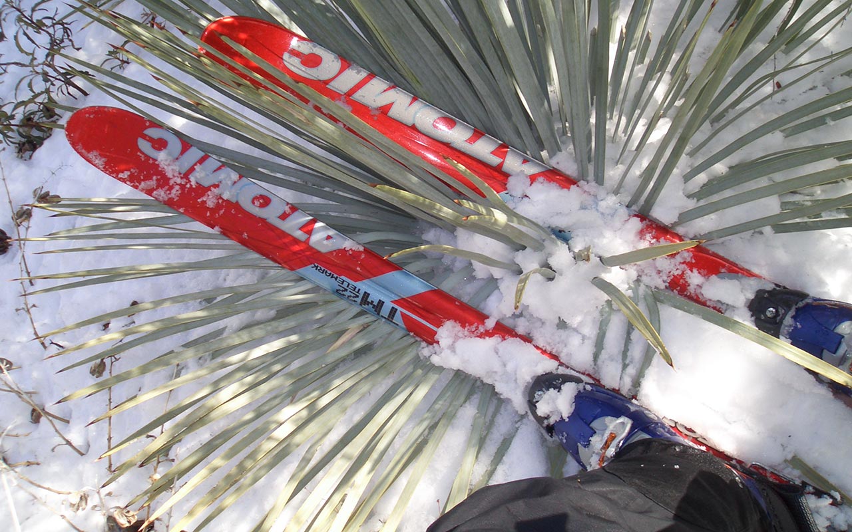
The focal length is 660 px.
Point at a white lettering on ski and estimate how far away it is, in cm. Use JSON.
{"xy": [405, 109], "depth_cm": 90.9}
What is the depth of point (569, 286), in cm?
83.3
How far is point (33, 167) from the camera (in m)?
1.203
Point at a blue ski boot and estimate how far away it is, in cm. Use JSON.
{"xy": [597, 421], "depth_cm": 87.0}
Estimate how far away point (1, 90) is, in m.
1.264
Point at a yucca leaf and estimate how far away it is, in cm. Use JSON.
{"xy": [455, 253], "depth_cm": 71.7}
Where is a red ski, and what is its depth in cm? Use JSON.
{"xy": [280, 230], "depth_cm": 91.6}
